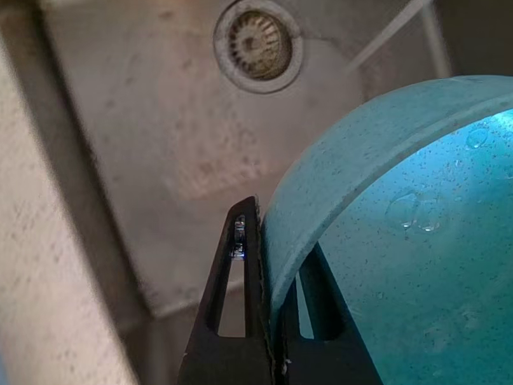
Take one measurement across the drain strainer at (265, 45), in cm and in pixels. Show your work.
Physical span ≈ 11.2 cm
Edge pixels: (214, 45), (302, 45)
Apparent span = 302 − 214 = 88 px
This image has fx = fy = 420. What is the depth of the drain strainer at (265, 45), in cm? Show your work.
Distance from the camera = focal length × physical span ÷ apparent span = 420 × 11.2 ÷ 88 = 53.5 cm
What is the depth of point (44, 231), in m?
0.27
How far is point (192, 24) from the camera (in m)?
0.49
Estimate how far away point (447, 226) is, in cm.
16.3
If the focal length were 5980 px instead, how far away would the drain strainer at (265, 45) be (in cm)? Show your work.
Distance from the camera = focal length × physical span ÷ apparent span = 5980 × 11.2 ÷ 88 = 761.1 cm
